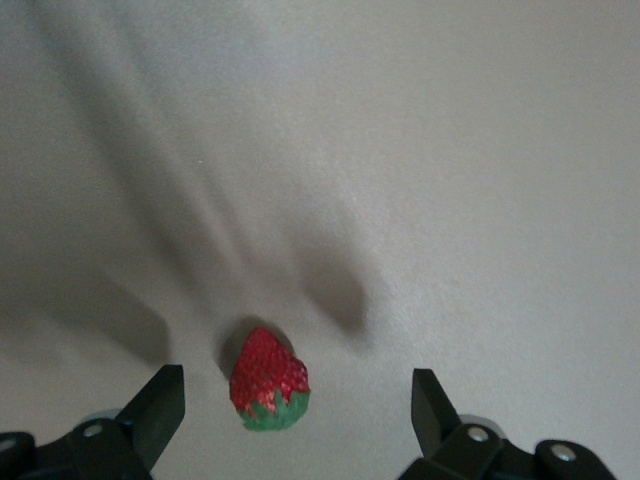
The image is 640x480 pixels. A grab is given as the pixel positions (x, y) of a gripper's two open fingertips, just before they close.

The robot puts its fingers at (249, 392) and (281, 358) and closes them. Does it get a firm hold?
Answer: No

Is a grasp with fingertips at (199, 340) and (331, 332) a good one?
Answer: No

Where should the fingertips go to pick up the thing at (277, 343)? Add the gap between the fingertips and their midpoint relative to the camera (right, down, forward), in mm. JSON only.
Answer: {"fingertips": [[204, 383], [332, 368]], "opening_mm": 53, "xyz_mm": [-22, 55, 162]}

